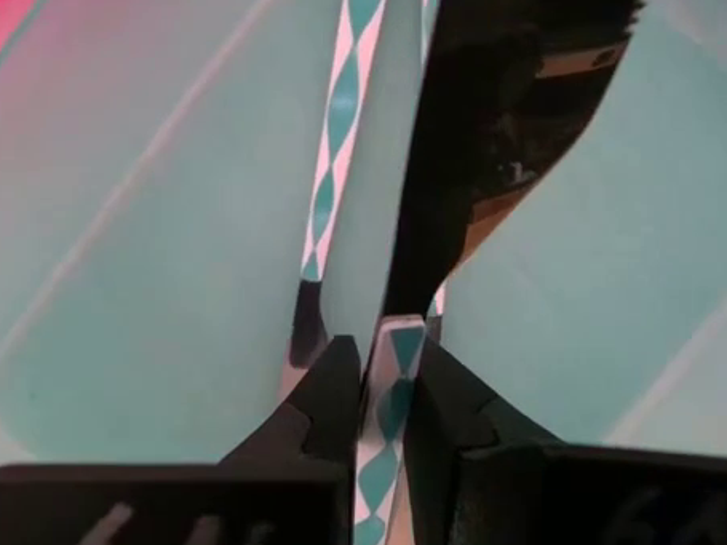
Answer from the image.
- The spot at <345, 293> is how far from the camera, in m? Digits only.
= 0.165
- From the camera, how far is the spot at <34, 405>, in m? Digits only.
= 0.163
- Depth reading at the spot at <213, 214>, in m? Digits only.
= 0.164
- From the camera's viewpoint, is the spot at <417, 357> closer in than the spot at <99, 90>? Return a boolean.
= true
